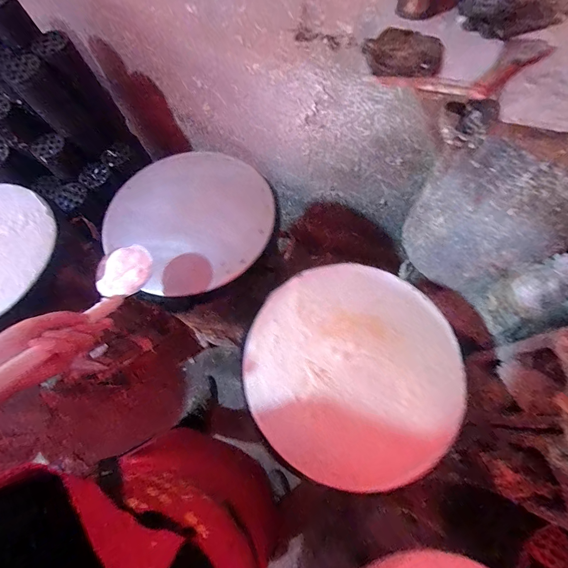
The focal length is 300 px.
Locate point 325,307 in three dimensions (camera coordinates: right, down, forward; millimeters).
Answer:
(78, 45, 571)

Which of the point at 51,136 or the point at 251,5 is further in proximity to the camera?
the point at 51,136

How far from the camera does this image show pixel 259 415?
1.663 ft

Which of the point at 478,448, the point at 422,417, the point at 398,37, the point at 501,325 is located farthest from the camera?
the point at 478,448

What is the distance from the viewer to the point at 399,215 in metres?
1.223

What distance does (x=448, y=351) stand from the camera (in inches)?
21.22

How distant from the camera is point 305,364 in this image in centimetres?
53.0

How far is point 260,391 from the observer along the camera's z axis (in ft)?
1.709

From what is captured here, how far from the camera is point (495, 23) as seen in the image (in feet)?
1.906

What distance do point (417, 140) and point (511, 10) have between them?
369 millimetres

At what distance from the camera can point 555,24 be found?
57.7 cm

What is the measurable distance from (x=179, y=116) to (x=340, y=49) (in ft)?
2.081

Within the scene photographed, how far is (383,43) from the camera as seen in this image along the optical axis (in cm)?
54.5

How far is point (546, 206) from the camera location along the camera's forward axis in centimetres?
56.5

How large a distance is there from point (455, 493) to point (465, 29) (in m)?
1.110

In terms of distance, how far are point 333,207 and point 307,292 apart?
85.0 cm

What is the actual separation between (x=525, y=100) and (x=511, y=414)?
712mm

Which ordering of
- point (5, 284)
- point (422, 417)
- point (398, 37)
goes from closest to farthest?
1. point (422, 417)
2. point (398, 37)
3. point (5, 284)

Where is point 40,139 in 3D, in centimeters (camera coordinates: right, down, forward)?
(-72.6, -43.1, 90.6)

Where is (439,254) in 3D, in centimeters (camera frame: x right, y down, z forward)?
(41.3, -7.9, 80.7)

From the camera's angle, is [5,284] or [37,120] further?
[37,120]

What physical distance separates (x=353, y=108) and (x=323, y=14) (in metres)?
0.243

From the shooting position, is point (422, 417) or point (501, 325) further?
point (501, 325)
